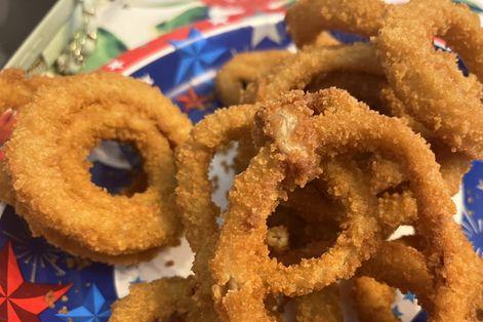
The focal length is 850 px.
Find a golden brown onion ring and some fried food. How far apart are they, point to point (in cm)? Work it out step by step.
Golden brown onion ring: pixel (69, 167), depth ≈ 29.3 cm
Fried food: pixel (264, 278), depth ≈ 25.6 cm
Gap in the image plane ≈ 7.6 cm
Depth gap = 29.3 - 25.6 = 3.7 cm
Distance = √(gap in the image plane² + depth gap²) = √(7.6² + 3.7²) = 8.5 cm
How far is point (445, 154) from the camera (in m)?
0.282
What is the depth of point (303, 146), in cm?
25.3
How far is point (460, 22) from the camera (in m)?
0.292
